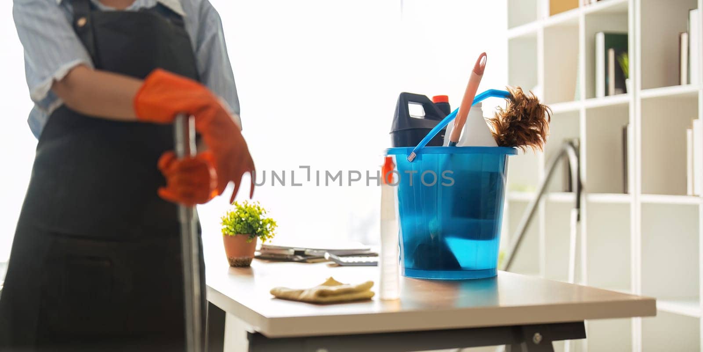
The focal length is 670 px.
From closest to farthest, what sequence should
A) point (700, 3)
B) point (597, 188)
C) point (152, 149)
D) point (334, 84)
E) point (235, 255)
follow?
1. point (152, 149)
2. point (235, 255)
3. point (700, 3)
4. point (597, 188)
5. point (334, 84)

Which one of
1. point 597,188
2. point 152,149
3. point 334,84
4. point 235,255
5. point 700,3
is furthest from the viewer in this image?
point 334,84

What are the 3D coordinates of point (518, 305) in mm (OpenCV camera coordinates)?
(246, 191, 984)

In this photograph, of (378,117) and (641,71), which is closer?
(641,71)

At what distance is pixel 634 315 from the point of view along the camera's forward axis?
104 centimetres

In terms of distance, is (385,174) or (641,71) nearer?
(385,174)

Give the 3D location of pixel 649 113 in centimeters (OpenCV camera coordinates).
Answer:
(102, -21, 228)

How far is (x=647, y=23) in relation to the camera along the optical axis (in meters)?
2.27

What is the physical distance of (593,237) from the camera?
102 inches

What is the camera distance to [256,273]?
4.71ft

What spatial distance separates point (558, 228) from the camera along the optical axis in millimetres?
2910

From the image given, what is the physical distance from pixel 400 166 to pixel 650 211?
53.0 inches

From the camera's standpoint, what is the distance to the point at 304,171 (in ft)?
9.80

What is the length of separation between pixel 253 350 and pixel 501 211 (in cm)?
63

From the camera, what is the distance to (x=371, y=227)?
10.2ft

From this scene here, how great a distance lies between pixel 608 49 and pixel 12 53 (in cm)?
220

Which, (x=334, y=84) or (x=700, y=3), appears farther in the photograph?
(x=334, y=84)

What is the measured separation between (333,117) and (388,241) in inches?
79.5

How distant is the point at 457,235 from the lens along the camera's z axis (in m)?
1.29

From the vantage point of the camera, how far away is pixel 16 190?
2.42m

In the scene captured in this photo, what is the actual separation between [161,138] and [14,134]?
168 centimetres

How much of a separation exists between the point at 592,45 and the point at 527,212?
763 millimetres

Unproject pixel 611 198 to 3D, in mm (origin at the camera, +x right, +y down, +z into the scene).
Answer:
(959, 83, 2455)
